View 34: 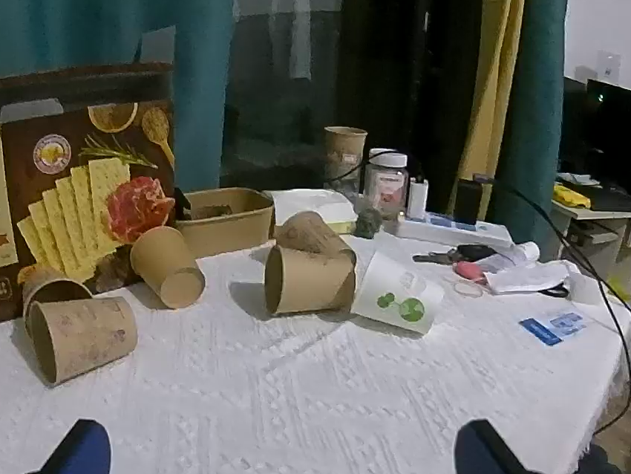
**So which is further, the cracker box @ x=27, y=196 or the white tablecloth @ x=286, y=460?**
The cracker box

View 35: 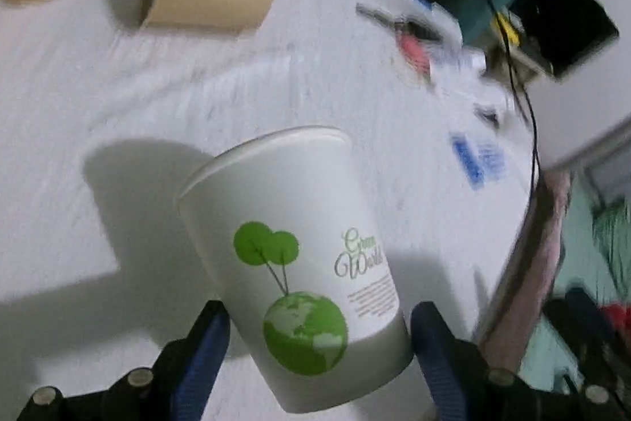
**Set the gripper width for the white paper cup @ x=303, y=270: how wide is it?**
About 53 millimeters

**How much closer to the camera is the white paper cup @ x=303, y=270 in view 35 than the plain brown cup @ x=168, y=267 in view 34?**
383 millimeters

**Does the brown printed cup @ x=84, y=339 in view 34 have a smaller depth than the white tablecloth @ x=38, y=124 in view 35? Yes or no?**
No

